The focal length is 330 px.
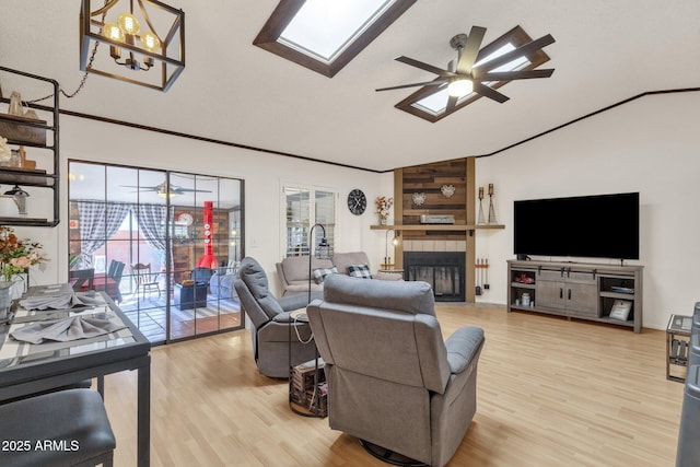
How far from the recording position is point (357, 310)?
1.82 meters

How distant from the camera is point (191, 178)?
431 cm

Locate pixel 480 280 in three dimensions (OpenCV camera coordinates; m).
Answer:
(2.42, 0.87, 6.17)

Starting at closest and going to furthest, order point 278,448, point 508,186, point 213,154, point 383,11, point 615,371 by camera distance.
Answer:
point 278,448 → point 383,11 → point 615,371 → point 213,154 → point 508,186

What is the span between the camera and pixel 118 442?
2.16m

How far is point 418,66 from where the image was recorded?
2.58 metres

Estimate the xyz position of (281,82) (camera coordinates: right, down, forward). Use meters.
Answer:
(-0.67, -1.47, 3.26)

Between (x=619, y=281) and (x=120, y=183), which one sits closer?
(x=120, y=183)

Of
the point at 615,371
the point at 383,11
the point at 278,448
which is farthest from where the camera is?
the point at 615,371

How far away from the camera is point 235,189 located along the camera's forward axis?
4.75 metres

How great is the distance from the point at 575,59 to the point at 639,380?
3175 millimetres

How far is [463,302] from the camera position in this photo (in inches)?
242

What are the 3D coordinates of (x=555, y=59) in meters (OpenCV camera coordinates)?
(2.11, -1.79, 3.43)

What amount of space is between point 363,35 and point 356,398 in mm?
2716

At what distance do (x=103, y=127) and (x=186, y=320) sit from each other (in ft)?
8.02

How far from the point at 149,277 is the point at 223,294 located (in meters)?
0.96

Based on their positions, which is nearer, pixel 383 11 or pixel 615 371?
pixel 383 11

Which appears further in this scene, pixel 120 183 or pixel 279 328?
pixel 120 183

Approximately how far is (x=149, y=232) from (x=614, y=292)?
616 centimetres

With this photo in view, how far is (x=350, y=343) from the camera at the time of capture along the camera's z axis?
1.88 metres

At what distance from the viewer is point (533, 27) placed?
2.91 m

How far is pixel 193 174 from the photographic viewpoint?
169 inches

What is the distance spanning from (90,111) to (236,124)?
4.73 ft
